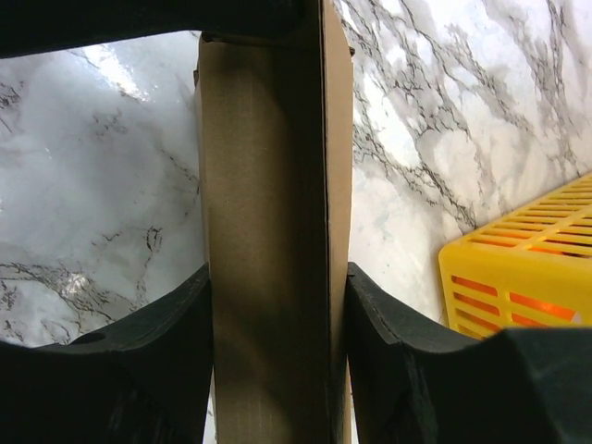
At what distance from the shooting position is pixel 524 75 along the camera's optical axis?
1.001ft

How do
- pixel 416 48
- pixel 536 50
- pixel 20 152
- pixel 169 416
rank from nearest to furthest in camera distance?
1. pixel 169 416
2. pixel 20 152
3. pixel 416 48
4. pixel 536 50

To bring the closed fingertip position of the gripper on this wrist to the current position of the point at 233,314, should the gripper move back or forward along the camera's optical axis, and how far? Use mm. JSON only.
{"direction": "back", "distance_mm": 26}

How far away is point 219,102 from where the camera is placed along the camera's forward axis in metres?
0.109

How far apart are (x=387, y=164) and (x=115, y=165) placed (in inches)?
6.75

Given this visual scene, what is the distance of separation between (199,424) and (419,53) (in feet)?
0.853

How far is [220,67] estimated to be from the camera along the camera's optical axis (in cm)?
10.6

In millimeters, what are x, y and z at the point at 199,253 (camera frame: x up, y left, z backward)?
(-17, 56, -206)

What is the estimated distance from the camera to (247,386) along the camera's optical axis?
12.8 centimetres

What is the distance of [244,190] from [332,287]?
0.042 m

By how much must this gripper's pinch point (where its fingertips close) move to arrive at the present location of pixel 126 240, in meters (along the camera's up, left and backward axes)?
(0.011, 0.084, -0.040)

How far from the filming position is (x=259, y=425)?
132 millimetres

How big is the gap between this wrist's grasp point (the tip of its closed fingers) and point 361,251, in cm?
11.7

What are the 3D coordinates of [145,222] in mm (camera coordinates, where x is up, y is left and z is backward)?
(1, 81, -192)

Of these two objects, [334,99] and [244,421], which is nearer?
[334,99]

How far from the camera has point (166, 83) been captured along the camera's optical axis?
188mm

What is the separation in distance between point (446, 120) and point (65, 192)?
0.833 ft

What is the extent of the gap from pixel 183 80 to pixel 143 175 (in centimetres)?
5.4

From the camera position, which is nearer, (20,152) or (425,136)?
(20,152)

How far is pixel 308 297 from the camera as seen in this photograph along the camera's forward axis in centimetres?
12.0

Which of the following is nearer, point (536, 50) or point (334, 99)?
point (334, 99)

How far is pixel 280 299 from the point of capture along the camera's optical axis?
4.75 inches

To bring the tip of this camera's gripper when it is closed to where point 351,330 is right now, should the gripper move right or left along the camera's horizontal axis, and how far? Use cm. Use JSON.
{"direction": "right", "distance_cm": 2.4}

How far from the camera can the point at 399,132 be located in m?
0.256

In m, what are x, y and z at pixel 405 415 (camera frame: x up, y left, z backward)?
(-0.036, -0.020, -0.067)

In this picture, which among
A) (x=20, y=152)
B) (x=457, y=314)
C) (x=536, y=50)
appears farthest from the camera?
(x=536, y=50)

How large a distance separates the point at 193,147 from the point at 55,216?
75 millimetres
